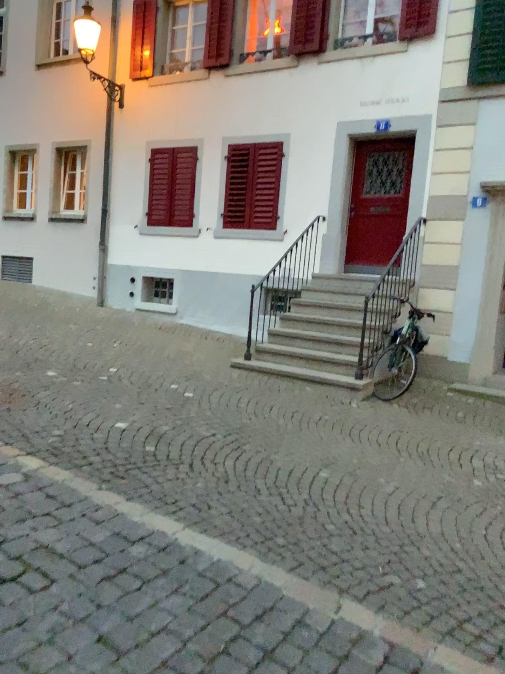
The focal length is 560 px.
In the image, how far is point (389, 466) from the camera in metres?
4.38

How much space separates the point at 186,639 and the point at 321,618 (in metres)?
0.61

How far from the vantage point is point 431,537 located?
3.27 meters

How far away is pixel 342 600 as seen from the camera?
8.26ft

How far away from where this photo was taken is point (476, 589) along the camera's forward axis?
2781mm

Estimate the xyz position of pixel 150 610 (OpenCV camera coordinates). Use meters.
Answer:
(-0.40, 1.10, 2.18)

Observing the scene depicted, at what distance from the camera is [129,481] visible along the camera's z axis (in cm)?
341

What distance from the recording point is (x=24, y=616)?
2021 millimetres

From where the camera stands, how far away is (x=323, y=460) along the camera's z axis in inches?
169

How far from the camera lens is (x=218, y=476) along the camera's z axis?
372cm

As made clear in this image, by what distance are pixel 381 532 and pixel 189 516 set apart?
1127 mm

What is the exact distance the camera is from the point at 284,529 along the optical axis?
10.3 feet

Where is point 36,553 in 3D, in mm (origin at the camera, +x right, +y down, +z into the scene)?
(-943, 980, 2449)

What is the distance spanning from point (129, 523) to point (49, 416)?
71.3 inches

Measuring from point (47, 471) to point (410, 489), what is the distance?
2.44 m

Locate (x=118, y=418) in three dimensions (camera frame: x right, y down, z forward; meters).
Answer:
(-1.09, 0.73, 4.57)
